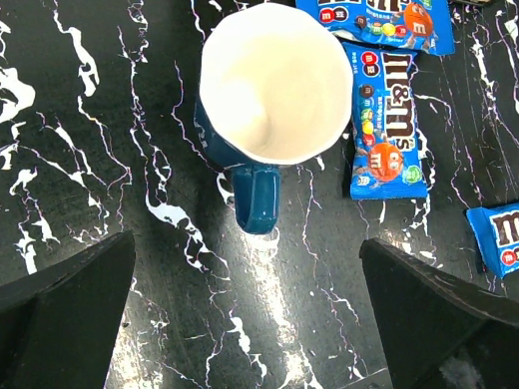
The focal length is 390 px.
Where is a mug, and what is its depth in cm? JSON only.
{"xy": [275, 83], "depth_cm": 22.9}
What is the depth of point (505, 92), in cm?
36.7
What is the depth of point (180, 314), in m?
0.29
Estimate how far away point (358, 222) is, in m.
0.33
